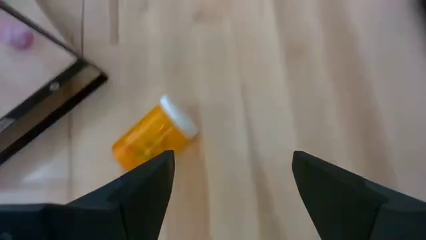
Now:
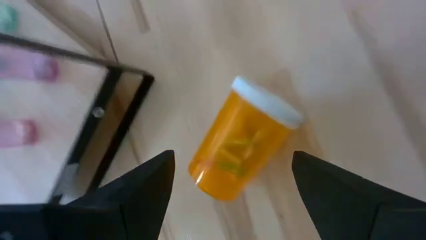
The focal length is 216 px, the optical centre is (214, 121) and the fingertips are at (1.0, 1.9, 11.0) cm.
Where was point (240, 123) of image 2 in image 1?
[156, 125]
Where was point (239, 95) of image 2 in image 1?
[161, 108]
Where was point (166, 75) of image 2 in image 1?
[117, 80]
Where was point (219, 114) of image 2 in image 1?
[145, 116]
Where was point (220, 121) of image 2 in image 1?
[145, 121]
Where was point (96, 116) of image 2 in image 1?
[50, 89]
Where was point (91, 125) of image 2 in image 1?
[42, 95]
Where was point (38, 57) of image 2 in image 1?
[20, 26]
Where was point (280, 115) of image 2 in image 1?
[183, 126]
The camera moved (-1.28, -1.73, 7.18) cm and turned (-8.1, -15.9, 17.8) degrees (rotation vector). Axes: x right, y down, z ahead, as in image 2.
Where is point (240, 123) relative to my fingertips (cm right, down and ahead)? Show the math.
Match in image 1: (156, 125)
Lens distortion: small
Without the rotation = (156, 125) rotated by (8.1, 15.9, -17.8) degrees = (216, 103)
Disparity in x = 216 − 240 = -24 px
Pixels from centre = 216 − 214 = 2 px
Depth = (focal length × move right − pixels from centre × move ahead) ÷ disparity = (216 × (-1.28) − 2 × 7.18) ÷ (-24) = (-276.48 − 14.36) ÷ (-24) = -290.84 ÷ (-24) = 12.1 cm
Right of the camera = (x − centre x) × depth ÷ focal length = (240 − 214) × 12.1 ÷ 216 = 1.5 cm
Down from the camera = (y − centre y) × depth ÷ focal length = (123 − 121) × 12.1 ÷ 216 = 0.1 cm
Offset = (right, down, depth) − fingertips = (1.5, 0.1, 12.1) − (1.0, 1.9, 11.0) = (0.5, -1.8, 1.1) cm
Is that point where the fingertips would close? no
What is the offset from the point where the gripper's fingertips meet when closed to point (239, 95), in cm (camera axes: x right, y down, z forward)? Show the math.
Match in image 1: (161, 108)
Lens distortion: small
Without the rotation = (161, 108) rotated by (8.1, 15.9, -17.8) degrees = (215, 86)
Disparity in x = 215 − 239 = -24 px
Pixels from centre = 215 − 214 = 1 px
Depth = (focal length × move right − pixels from centre × move ahead) ÷ disparity = (216 × (-1.28) − 1 × 7.18) ÷ (-24) = (-276.48 − 7.18) ÷ (-24) = -283.66 ÷ (-24) = 11.8 cm
Right of the camera = (x − centre x) × depth ÷ focal length = (239 − 214) × 11.8 ÷ 216 = 1.4 cm
Down from the camera = (y − centre y) × depth ÷ focal length = (95 − 121) × 11.8 ÷ 216 = -1.4 cm
Offset = (right, down, depth) − fingertips = (1.4, -1.4, 11.8) − (1.0, 1.9, 11.0) = (0.4, -3.3, 0.8) cm
Is that point where the fingertips would close? no
